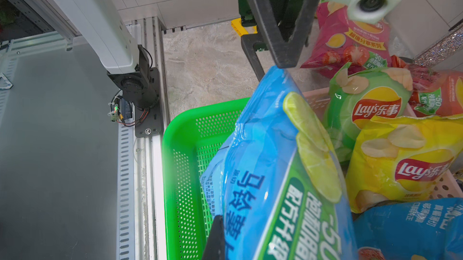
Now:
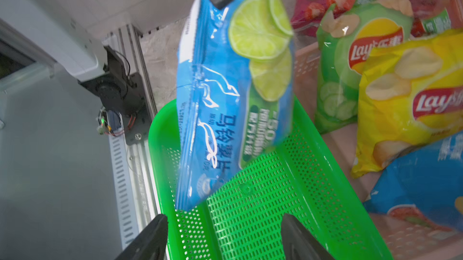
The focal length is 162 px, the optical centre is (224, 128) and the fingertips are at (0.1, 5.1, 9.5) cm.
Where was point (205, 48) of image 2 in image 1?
[253, 112]
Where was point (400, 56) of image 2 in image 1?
[394, 128]
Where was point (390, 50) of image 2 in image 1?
[388, 121]
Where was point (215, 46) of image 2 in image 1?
[265, 110]
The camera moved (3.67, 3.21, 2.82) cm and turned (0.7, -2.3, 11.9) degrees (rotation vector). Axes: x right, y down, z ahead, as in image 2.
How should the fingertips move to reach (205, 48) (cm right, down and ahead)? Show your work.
In image 1: (253, 112)
Lens distortion: small, but non-square pixels can throw off triangulation
Depth by eye ≈ 11.7 cm
Right of the camera ≈ -1.4 cm
Down from the camera ≈ -5.4 cm
Offset = (right, down, depth) - fingertips = (-1.4, -5.4, 11.7) - (0.1, 5.1, 9.5) = (-1.5, -10.5, 2.2) cm
Is that point where the fingertips would close? no
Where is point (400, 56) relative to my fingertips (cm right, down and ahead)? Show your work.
In image 1: (394, 128)
Lens distortion: small, but non-square pixels can throw off triangulation
Depth by eye ≈ 19.6 cm
Right of the camera ≈ 21.2 cm
Down from the camera ≈ -8.2 cm
Offset = (right, down, depth) - fingertips = (21.2, -8.2, 19.6) - (0.1, 5.1, 9.5) = (21.1, -13.3, 10.1) cm
Is that point where the fingertips would close? no
